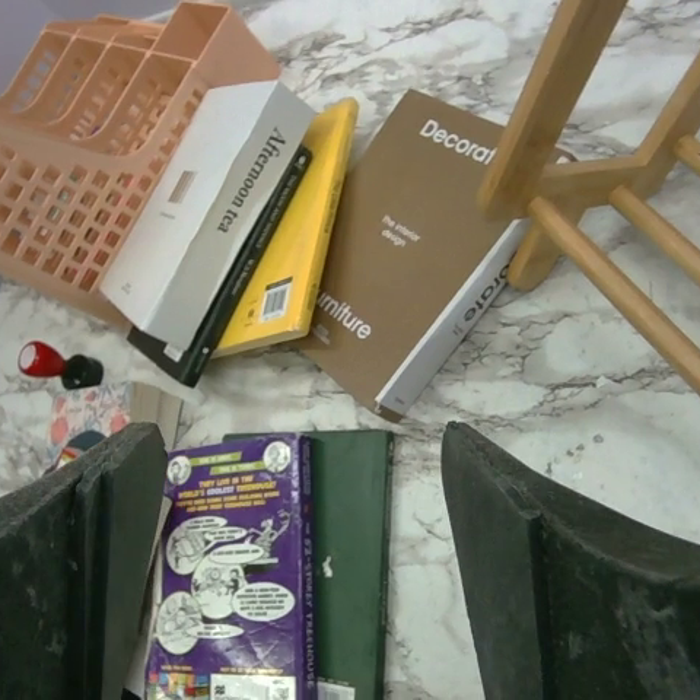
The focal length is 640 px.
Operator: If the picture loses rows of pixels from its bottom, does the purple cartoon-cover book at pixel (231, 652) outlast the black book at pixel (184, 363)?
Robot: No
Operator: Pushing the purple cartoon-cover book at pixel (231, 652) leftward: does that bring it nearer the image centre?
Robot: No
